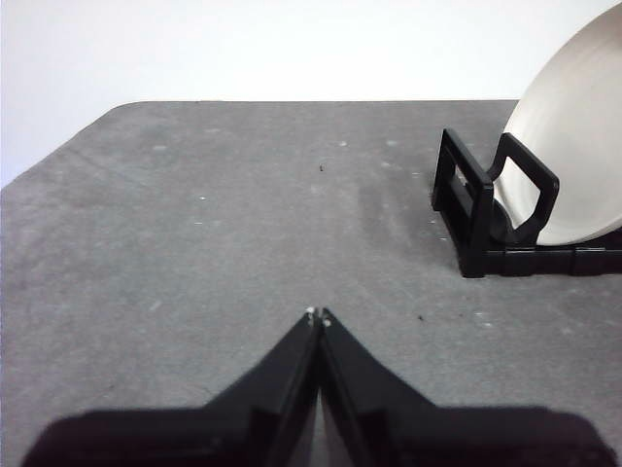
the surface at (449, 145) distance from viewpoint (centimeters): 38.8
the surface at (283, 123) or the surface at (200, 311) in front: surface at (200, 311)
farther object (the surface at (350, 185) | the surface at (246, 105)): surface at (246, 105)
